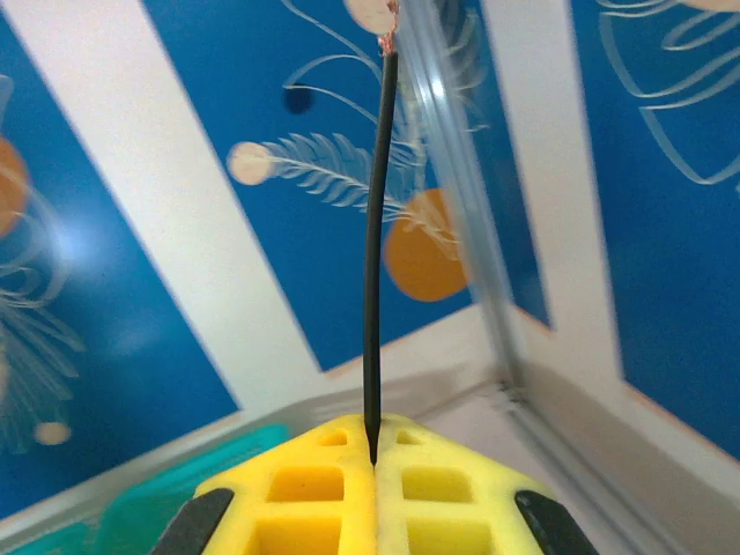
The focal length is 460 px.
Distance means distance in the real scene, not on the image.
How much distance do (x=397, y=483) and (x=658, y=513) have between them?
56.3cm

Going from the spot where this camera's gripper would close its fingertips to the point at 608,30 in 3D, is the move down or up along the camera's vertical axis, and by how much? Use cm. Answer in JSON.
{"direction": "up", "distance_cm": 19.8}

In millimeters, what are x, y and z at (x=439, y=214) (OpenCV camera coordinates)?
(99, -86, 623)

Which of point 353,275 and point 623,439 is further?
point 353,275

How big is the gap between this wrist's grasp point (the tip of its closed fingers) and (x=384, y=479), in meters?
0.03

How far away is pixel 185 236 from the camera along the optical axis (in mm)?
554

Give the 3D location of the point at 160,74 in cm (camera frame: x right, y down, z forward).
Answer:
(-22.7, -22.2, 49.3)

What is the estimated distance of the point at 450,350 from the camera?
69.9 cm

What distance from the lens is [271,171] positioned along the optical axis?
553 millimetres

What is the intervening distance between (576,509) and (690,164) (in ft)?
1.26

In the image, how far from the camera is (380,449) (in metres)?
0.08

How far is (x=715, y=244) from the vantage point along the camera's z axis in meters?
0.29

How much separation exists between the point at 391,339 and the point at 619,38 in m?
0.47

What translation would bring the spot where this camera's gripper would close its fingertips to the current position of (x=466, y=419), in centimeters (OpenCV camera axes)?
(14.3, 17.3, 56.7)

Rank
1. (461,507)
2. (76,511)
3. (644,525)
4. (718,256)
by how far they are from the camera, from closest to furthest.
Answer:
(461,507) < (718,256) < (644,525) < (76,511)

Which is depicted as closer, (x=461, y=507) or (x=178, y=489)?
(x=461, y=507)

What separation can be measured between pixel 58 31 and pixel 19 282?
11.07 inches

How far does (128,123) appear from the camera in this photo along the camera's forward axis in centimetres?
50.1

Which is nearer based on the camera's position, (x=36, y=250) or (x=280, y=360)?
(x=36, y=250)

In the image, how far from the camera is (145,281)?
1.837ft

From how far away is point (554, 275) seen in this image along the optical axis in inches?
19.73

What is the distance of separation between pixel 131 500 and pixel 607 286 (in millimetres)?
637

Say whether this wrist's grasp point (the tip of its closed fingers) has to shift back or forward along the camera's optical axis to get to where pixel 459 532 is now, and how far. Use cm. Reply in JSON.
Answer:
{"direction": "back", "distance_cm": 3.4}

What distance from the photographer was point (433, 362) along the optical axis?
0.70 meters

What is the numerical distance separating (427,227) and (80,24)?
0.45 meters

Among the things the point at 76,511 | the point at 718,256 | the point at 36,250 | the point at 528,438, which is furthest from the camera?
the point at 76,511

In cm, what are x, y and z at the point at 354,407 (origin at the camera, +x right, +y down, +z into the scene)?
(-2.0, 19.9, 69.4)
